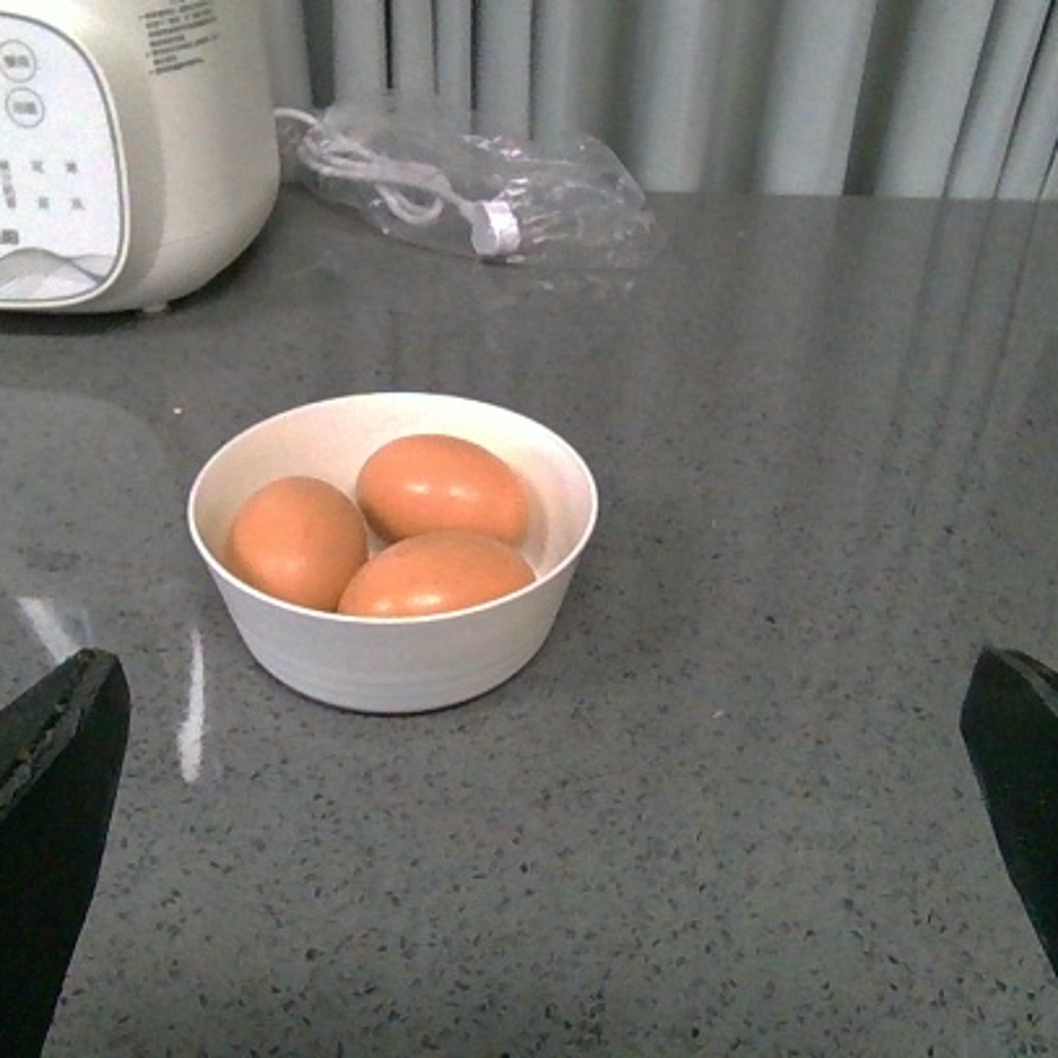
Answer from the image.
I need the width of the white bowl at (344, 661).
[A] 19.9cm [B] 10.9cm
B
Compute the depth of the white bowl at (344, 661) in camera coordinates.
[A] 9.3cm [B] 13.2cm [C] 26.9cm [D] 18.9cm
C
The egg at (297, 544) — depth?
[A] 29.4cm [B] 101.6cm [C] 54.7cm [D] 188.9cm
A
